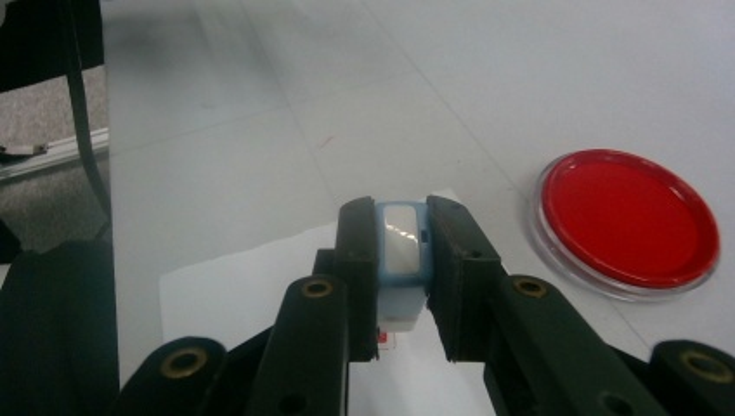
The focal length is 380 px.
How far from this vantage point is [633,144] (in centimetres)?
21.8

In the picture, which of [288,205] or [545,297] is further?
[288,205]

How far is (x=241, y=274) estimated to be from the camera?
0.564ft

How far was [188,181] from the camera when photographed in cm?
20.5

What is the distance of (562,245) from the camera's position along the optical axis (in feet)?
0.553

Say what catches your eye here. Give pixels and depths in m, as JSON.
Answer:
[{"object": "white paper sheet", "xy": [252, 269], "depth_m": 0.173}]

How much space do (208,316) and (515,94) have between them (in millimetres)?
220

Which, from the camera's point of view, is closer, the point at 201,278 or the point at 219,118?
the point at 201,278

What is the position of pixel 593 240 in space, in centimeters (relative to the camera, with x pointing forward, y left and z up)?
(16.8, -10.2, -1.5)

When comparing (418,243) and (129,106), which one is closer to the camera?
(418,243)

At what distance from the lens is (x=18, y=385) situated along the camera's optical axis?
0.716 feet

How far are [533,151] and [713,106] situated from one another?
130mm

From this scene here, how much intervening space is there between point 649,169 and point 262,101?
221 mm

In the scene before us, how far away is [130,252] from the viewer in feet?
0.590

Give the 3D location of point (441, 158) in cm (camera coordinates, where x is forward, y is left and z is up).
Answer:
(21.3, -4.2, 2.8)

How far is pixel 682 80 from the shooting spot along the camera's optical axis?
9.91 inches

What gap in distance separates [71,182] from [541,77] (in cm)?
133.8

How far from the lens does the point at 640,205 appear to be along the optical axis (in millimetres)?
179
